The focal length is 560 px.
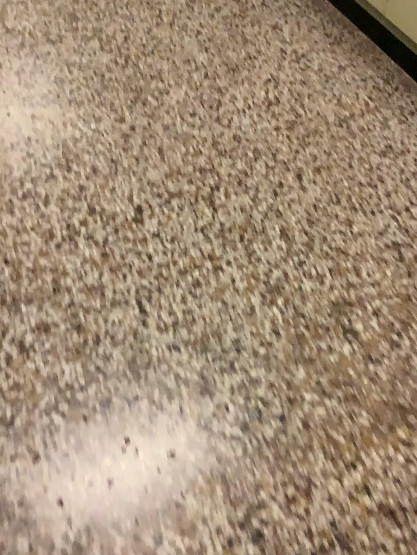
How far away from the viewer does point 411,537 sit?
3.77 ft

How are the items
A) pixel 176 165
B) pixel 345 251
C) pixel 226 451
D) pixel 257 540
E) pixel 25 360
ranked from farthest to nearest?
pixel 176 165
pixel 345 251
pixel 25 360
pixel 226 451
pixel 257 540

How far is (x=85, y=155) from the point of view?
184 cm

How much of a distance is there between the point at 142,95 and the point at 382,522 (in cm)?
163

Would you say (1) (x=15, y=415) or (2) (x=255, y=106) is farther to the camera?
(2) (x=255, y=106)

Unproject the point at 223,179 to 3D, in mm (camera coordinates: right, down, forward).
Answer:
(49, -321, 1816)

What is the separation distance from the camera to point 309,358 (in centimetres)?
140

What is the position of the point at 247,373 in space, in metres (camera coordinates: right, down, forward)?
(0.09, 0.24, 1.36)

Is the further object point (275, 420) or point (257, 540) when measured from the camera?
point (275, 420)

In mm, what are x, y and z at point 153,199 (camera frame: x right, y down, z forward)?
(-171, -242, 1729)

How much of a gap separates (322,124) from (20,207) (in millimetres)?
1111

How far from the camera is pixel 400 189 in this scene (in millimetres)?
1843

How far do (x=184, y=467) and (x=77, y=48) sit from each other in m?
1.78

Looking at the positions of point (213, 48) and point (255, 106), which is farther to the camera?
point (213, 48)

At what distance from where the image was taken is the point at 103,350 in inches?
54.0

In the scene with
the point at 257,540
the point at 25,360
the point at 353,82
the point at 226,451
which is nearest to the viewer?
the point at 257,540

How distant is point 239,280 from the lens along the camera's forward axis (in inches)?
61.0

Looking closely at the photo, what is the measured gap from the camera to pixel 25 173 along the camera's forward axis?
1765 mm

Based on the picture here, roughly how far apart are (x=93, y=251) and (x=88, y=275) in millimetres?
87

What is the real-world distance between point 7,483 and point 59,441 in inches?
5.2

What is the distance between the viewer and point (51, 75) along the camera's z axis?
7.01 feet

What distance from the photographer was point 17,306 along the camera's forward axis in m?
1.43

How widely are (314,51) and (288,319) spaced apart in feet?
4.68
